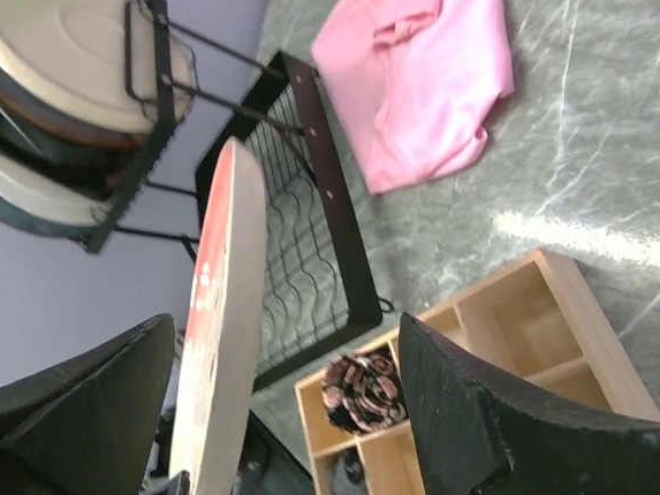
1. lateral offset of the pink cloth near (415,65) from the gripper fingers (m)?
Looks like 0.123 m to the right.
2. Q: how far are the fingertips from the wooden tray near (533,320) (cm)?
The wooden tray near (533,320) is 28.9 cm away.
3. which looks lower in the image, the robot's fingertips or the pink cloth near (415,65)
The robot's fingertips are lower in the image.
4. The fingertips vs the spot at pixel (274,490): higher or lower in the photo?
The fingertips are higher in the photo.
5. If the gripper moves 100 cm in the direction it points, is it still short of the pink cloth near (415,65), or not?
no
